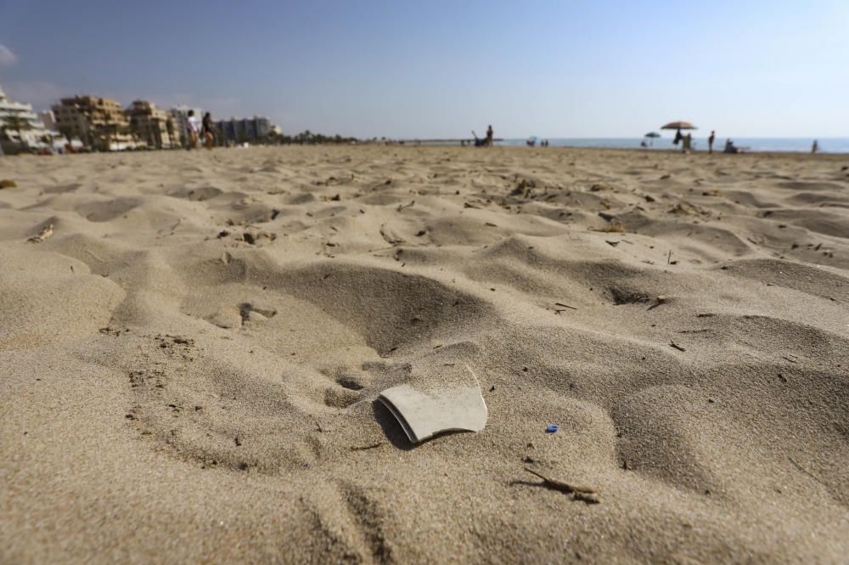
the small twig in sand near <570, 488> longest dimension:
5 cm
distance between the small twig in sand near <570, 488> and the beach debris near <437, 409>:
10 cm
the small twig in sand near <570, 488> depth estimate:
34 cm
